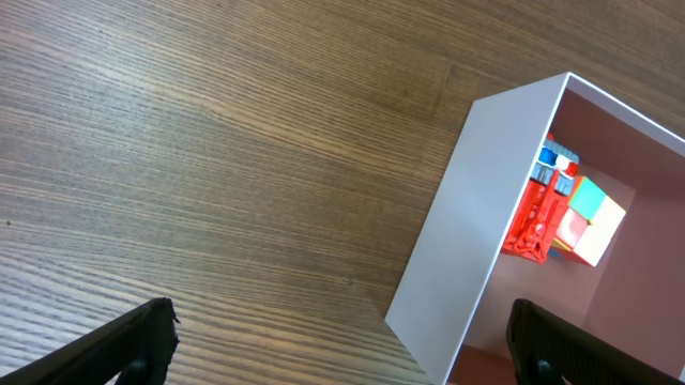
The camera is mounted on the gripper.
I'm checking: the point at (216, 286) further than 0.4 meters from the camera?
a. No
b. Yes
a
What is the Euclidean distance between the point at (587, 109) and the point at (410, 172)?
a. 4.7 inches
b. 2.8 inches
a
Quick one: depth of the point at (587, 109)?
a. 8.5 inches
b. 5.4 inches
a
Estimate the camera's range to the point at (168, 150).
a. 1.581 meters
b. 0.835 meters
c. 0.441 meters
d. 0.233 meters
d
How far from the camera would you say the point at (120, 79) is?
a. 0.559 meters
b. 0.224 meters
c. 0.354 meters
b
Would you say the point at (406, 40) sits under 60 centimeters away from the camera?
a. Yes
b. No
a
